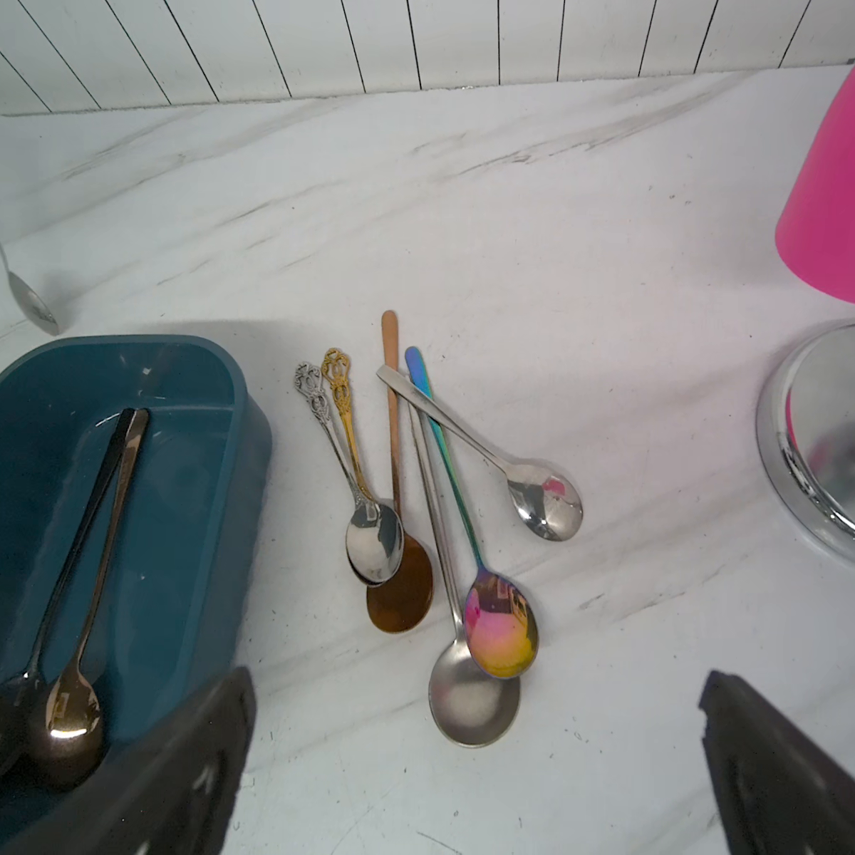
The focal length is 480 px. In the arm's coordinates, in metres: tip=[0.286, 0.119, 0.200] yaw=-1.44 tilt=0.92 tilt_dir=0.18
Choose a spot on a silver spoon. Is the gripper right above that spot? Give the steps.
Silver spoon: at (373, 526)
Where the gripper would land: (498, 686)
Gap right in the picture ~ -0.072 m
Gap up in the picture ~ 0.078 m
Picture right, in the arm's axes = (cos(yaw), sin(yaw)) = (cos(-1.44), sin(-1.44)) = (0.130, -0.991)
Picture up, in the arm's axes = (-sin(yaw), cos(yaw)) = (0.991, 0.130)
Move = gap right * picture right + gap up * picture up = -0.072 * (0.130, -0.991) + 0.078 * (0.991, 0.130) = (0.068, 0.081) m
Goal = tip + move = (0.286, 0.119) + (0.068, 0.081) = (0.354, 0.200) m
Length of the move = sqrt(0.068**2 + 0.081**2) = 0.106 m
Lined up (within 0.02 m)? 0.106 >= 0.02, so no
